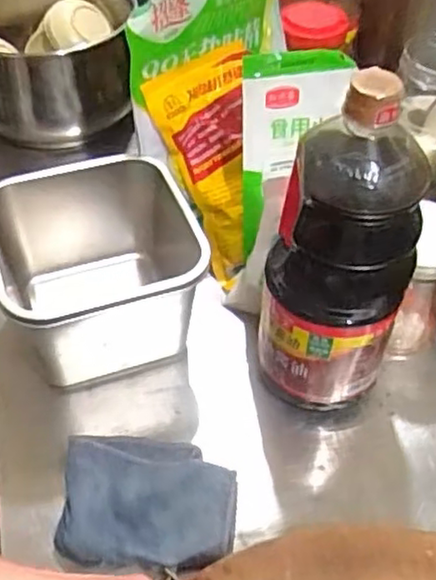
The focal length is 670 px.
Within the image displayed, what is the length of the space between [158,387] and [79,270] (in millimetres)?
168

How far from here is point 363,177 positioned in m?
0.432

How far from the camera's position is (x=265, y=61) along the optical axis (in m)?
0.606

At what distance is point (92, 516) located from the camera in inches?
20.50

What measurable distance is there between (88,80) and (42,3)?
0.584 ft

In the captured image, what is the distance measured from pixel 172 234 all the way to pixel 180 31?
0.668 ft

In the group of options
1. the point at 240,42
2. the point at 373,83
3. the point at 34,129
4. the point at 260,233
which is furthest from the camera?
the point at 34,129

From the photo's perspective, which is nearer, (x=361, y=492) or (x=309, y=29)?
(x=361, y=492)

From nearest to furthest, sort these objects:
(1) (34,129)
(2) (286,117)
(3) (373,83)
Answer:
(3) (373,83)
(2) (286,117)
(1) (34,129)

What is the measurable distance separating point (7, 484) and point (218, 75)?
0.453 meters

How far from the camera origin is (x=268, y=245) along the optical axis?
0.577 m

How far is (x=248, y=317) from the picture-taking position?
666mm

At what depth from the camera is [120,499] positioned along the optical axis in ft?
1.742

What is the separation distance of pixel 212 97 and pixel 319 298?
0.302 m

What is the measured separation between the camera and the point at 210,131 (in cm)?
69.1

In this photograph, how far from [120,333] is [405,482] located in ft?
0.895

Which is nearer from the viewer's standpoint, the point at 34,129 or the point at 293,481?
the point at 293,481

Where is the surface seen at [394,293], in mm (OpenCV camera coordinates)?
(131, 3, 497)

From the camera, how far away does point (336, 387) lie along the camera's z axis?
0.562m

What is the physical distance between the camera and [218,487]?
1.788 feet

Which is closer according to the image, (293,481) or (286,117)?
(293,481)

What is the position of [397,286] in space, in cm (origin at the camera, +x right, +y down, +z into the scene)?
(13.2, -0.3, 49.3)

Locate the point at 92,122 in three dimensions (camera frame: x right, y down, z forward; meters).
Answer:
(-0.159, -0.213, 0.847)
